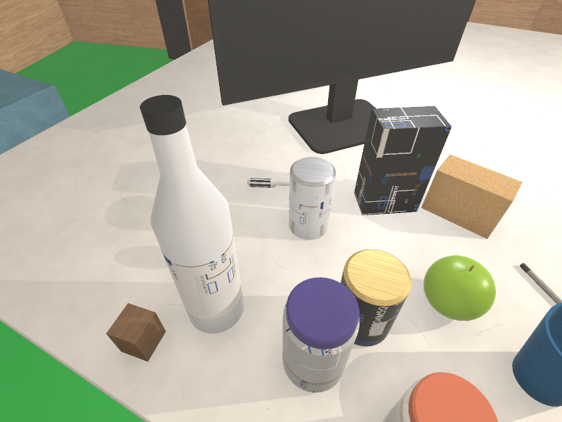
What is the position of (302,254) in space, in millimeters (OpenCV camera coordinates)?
(34, 68, 528)

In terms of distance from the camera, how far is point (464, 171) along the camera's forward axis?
0.54 meters

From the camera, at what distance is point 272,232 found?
55.9 cm

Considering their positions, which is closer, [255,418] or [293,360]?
[293,360]

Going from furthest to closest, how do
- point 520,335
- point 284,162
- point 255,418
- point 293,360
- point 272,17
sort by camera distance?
point 284,162 > point 272,17 > point 520,335 > point 255,418 > point 293,360

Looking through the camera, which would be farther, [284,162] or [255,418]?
[284,162]

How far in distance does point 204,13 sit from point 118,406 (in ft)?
6.51

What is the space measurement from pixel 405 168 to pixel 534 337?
267 millimetres

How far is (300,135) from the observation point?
2.476 ft

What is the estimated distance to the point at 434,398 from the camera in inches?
10.92

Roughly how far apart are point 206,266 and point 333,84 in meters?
0.54

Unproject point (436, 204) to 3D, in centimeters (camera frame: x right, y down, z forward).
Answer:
(26.5, -1.1, 57.4)

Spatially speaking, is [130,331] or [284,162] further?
[284,162]

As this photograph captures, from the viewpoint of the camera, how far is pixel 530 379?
374mm

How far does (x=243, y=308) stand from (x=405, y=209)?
324 millimetres

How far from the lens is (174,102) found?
0.25 m

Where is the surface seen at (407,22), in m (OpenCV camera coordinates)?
(0.249, -0.373, 0.667)

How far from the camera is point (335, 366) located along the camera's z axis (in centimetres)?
33.3

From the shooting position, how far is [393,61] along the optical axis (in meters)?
0.72

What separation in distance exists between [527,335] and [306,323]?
0.33 m

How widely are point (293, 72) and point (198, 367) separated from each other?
0.53 meters

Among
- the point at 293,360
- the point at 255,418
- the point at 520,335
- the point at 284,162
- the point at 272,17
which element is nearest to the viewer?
the point at 293,360

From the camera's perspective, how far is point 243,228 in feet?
1.86
